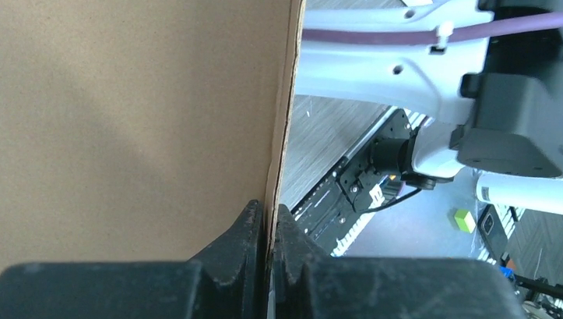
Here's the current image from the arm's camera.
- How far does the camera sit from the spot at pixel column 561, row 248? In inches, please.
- 140.4in
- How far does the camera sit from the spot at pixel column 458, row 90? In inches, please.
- 7.3in
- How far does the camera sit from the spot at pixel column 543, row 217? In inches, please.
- 128.3in
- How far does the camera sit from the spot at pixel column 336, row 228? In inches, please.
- 22.0in
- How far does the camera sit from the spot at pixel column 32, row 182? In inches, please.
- 6.1in
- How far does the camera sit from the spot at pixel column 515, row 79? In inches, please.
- 6.5in
